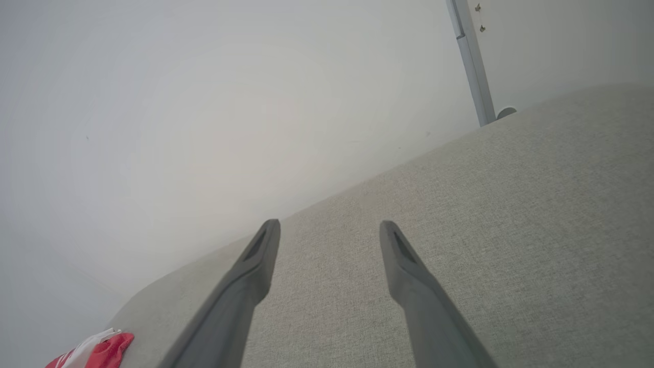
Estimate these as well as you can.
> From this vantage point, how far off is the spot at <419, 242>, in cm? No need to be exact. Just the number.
25
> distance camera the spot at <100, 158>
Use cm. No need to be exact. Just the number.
58
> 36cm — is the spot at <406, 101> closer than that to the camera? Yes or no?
No.
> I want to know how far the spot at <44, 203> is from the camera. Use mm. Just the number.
651
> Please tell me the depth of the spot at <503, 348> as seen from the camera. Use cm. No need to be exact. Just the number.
16
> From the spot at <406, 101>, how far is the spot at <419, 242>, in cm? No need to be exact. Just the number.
34
